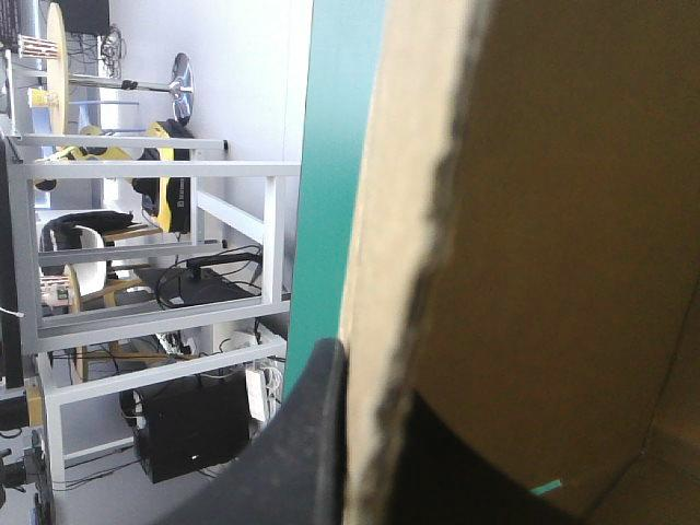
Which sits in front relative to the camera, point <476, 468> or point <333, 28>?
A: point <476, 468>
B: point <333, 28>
A
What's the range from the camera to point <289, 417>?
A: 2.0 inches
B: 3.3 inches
B
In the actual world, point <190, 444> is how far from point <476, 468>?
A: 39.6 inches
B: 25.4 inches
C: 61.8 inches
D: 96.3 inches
D
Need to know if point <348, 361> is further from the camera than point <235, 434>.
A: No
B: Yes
A
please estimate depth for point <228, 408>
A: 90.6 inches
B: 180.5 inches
A
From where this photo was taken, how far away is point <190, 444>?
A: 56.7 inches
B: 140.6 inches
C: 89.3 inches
C
